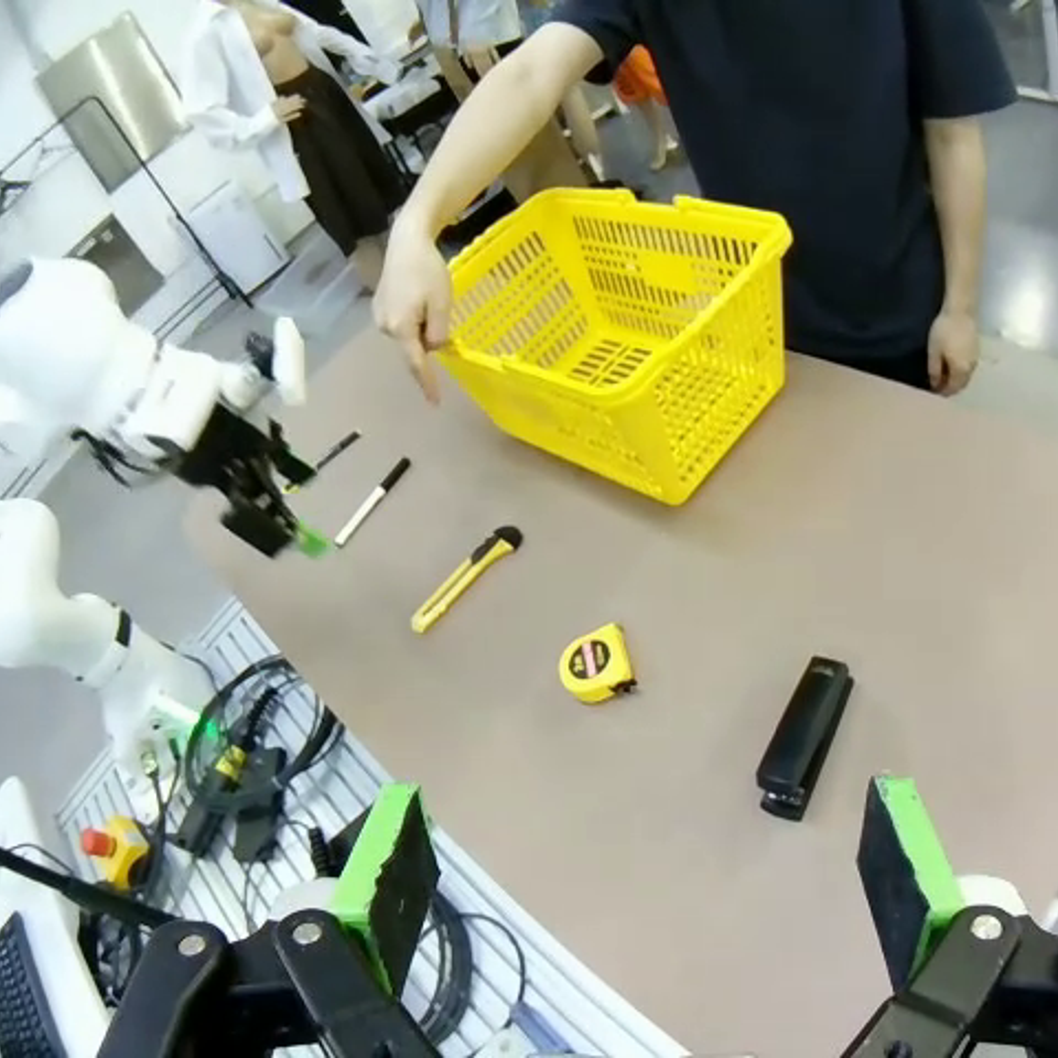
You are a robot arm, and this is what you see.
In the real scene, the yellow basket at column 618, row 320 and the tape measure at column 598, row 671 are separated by 0.467 meters, point to point.
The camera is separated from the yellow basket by 0.935 meters.
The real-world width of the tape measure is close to 0.059 meters.
